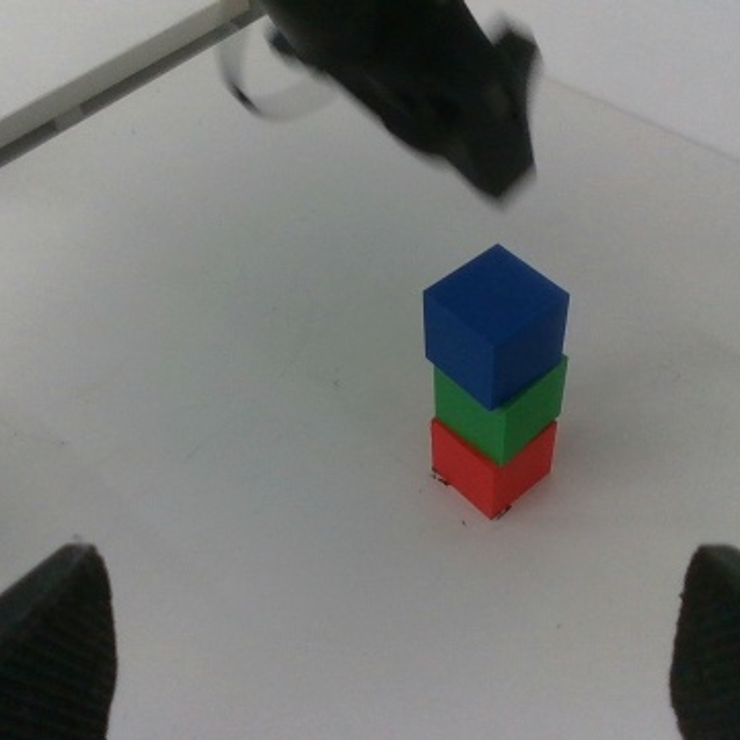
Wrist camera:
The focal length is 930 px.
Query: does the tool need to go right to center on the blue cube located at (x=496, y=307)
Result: Yes
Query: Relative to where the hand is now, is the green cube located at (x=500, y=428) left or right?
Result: right
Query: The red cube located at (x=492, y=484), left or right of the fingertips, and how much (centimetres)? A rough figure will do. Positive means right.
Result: +7
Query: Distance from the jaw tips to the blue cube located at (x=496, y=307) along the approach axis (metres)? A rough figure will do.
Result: 0.31
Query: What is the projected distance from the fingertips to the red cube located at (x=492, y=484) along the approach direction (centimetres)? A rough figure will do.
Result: 35
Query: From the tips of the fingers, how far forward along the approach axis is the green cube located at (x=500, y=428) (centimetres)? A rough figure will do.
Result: 33
